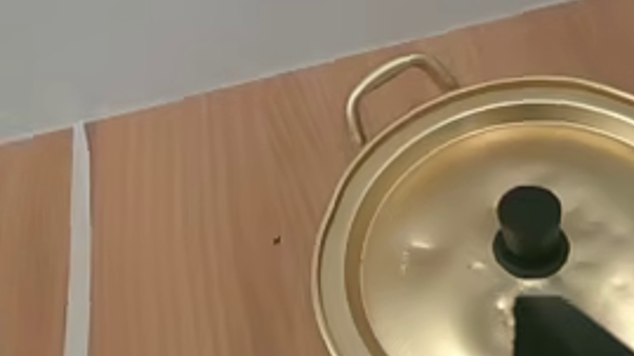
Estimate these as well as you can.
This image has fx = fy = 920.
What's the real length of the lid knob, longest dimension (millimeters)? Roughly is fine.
33
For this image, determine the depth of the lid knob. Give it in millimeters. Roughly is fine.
324
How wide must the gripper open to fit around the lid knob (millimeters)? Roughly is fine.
22
